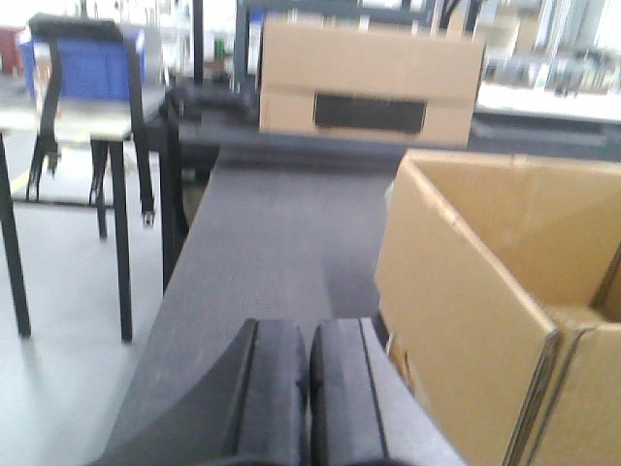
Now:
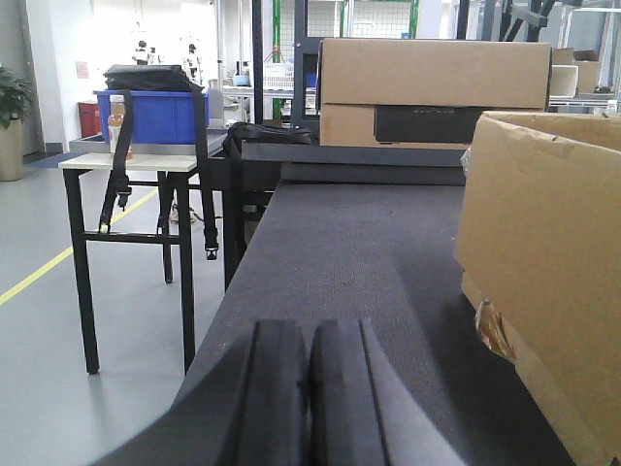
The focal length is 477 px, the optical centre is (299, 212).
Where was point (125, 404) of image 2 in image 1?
[61, 366]
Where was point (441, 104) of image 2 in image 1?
[379, 95]
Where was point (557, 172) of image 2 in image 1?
[456, 254]
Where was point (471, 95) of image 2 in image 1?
[406, 87]
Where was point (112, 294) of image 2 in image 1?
[42, 250]
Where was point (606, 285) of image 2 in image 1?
[483, 373]
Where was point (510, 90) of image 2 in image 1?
[444, 84]
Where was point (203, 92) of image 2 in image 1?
[138, 49]
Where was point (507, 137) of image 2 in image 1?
[420, 198]
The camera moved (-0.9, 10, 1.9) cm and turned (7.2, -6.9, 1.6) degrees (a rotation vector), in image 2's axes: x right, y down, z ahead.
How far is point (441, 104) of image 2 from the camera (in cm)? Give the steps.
Match in image 1: (379, 95)
Lens distortion: small
With the camera's turn undone = (379, 95) rotated by (-7.2, 6.9, -1.6) degrees = (435, 152)
Disparity in y = 152 − 104 = 48 px
Pixels from centre = 152 − 212 = -60 px
Depth = (focal length × move down − pixels from centre × move ahead) / disparity = (477 × 10 − (-60) × 1.9) / 48 = (4770 − (-114)) / 48 = 4884 / 48 = 101.8 cm
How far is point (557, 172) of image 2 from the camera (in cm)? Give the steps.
Match in image 1: (456, 254)
Lens distortion: small
With the camera's turn undone = (456, 254) rotated by (-7.2, 6.9, -1.6) degrees = (529, 314)
Disparity in y = 314 − 172 = 142 px
Pixels from centre = 314 − 212 = 102 px
Depth = (focal length × move down − pixels from centre × move ahead) / disparity = (477 × 10 − 102 × 1.9) / 142 = (4770 − 193.8) / 142 = 4576.2 / 142 = 32.2 cm
